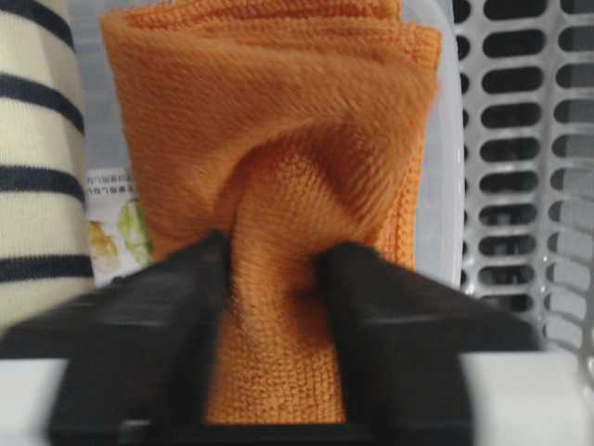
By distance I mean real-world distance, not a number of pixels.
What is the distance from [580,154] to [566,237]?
0.037m

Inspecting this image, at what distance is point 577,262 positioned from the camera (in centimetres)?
25.4

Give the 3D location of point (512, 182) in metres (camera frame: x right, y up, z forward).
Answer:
(0.100, 0.016, 0.260)

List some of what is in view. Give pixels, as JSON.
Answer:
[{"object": "orange cloth", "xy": [278, 139]}, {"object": "printed label", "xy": [111, 223]}]

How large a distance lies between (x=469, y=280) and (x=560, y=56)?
0.334 feet

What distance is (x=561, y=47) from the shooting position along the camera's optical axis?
0.782 feet

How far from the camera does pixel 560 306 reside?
266 mm

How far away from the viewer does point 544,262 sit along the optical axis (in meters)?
0.264

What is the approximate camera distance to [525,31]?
0.237 meters

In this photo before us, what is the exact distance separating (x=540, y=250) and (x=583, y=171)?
3.9 cm

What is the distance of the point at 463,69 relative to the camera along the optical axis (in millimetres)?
240

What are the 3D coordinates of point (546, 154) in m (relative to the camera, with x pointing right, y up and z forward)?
(0.109, 0.027, 0.247)

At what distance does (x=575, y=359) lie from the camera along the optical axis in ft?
0.845

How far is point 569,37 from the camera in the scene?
238mm

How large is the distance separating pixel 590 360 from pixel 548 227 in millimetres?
59
